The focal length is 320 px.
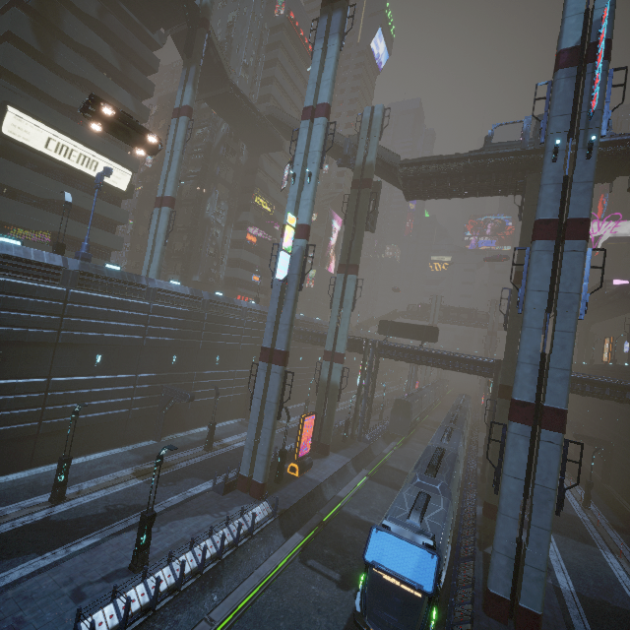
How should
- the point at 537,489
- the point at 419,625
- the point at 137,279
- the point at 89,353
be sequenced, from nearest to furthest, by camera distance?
the point at 419,625
the point at 537,489
the point at 89,353
the point at 137,279

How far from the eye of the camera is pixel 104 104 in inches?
709

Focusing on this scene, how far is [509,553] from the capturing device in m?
14.6

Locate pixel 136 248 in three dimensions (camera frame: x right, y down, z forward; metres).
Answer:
(-29.85, -11.10, 52.62)

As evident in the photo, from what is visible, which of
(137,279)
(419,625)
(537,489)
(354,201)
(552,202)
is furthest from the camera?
(354,201)

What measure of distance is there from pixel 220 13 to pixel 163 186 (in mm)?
39257

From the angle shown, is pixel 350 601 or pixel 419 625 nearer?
pixel 419 625

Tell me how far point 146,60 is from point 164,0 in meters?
6.31

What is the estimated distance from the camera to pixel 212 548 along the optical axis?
15.6 metres

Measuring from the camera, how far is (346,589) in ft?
53.8

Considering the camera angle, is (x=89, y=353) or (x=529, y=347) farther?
(x=89, y=353)

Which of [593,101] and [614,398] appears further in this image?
[614,398]

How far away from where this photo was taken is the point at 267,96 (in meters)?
51.1

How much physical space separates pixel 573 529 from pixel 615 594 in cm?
746

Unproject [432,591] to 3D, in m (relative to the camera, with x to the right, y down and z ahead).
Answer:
(4.03, 9.45, 10.78)

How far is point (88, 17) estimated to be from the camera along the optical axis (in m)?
30.1

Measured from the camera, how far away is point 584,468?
4147 cm

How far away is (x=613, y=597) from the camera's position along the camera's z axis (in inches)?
692

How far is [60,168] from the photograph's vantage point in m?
29.6

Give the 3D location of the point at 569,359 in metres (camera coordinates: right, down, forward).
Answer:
(11.73, 2.07, 14.52)

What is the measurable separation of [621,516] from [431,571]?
30.5m

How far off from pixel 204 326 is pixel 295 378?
20.8 meters

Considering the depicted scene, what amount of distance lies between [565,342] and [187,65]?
39.0 metres
